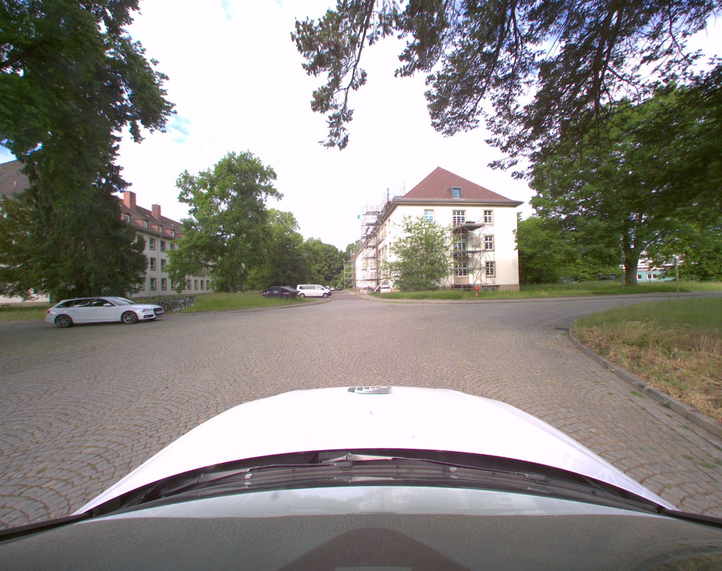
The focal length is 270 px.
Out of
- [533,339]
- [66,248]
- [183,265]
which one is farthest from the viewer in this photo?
[183,265]

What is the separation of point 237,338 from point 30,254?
25330 mm

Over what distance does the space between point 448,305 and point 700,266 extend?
4812 centimetres

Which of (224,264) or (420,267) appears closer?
(420,267)

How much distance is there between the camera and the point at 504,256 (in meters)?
36.7

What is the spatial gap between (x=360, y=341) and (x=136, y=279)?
33476 mm

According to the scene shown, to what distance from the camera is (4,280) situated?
2075 cm

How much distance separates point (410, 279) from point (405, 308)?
456 inches

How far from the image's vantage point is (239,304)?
22.4 metres

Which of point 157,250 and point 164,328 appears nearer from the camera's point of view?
point 164,328

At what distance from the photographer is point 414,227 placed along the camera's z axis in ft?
92.3

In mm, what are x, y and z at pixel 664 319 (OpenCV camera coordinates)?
(8317, 985, 7536)

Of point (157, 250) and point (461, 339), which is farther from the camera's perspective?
point (157, 250)

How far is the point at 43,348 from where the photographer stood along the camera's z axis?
844cm

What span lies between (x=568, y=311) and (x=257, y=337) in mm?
14235

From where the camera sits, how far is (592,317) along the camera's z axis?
880cm

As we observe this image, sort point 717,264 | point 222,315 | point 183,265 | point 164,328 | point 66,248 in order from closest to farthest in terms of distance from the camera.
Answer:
point 164,328
point 222,315
point 66,248
point 183,265
point 717,264

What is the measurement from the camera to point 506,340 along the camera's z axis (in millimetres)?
7238

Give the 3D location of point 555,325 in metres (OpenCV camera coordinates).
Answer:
(6.97, 1.51, 9.95)

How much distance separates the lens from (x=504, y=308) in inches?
609

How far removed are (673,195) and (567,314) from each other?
9.19 m

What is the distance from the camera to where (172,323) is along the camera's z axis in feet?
44.3

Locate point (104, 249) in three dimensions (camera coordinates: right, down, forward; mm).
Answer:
(-22571, -2932, 23314)
